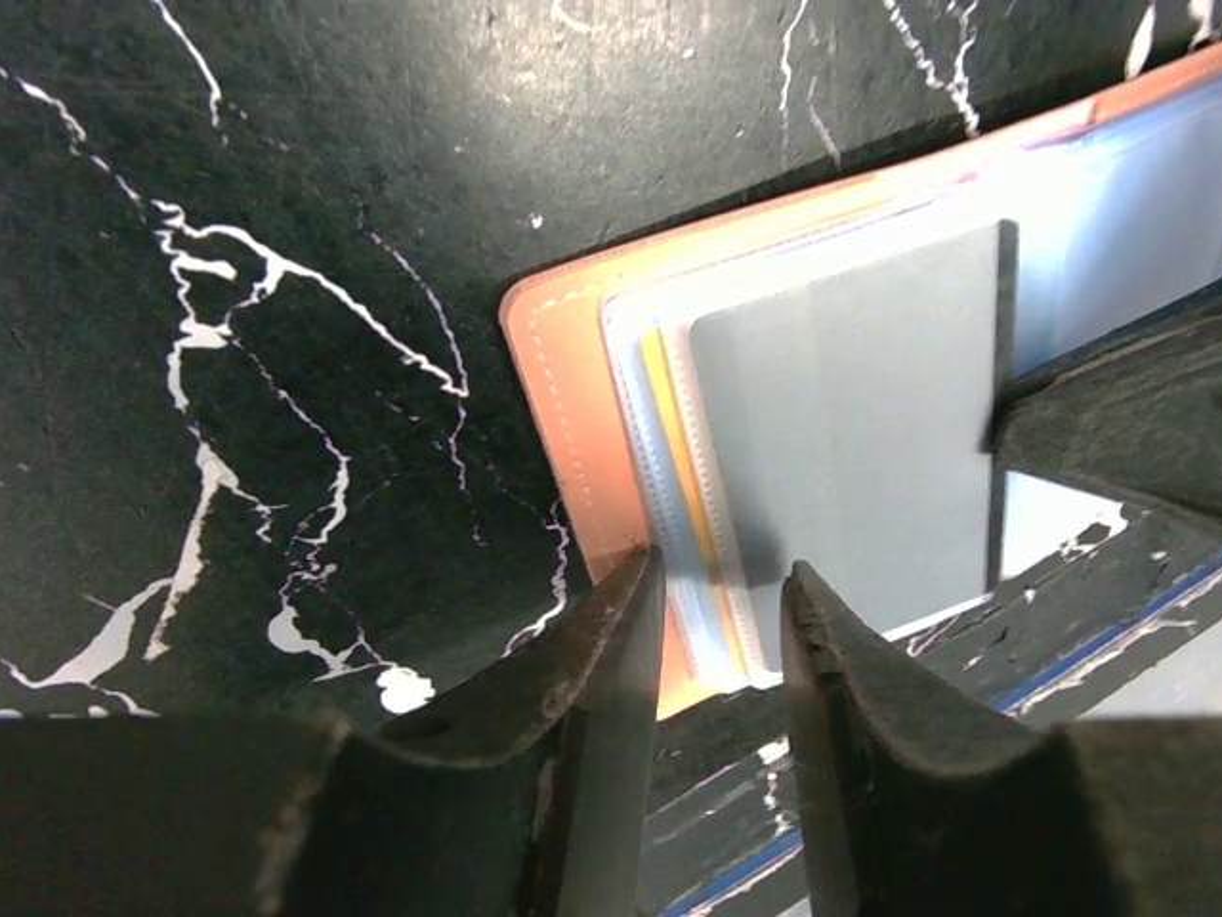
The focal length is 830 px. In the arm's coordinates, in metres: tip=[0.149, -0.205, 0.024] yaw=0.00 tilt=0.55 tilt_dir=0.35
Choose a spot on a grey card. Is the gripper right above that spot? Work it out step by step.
Grey card: pixel (848, 363)
Where the gripper would land: (712, 559)
Offset right in the image ~ 0.026 m
Offset up in the image ~ 0.034 m
Image right, in the arm's axes = (cos(yaw), sin(yaw)) = (cos(0.00), sin(0.00)) = (1.000, 0.000)
Image up, in the arm's axes = (-sin(yaw), cos(yaw)) = (0.000, 1.000)
Move = offset right * image right + offset up * image up = 0.026 * (1.000, 0.000) + 0.034 * (0.000, 1.000) = (0.026, 0.034) m
New position = tip + move = (0.149, -0.205) + (0.026, 0.034) = (0.175, -0.171) m
Distance to move = sqrt(0.026**2 + 0.034**2) = 0.043 m
Lined up (within 0.02 m)? 0.043 >= 0.02, so no
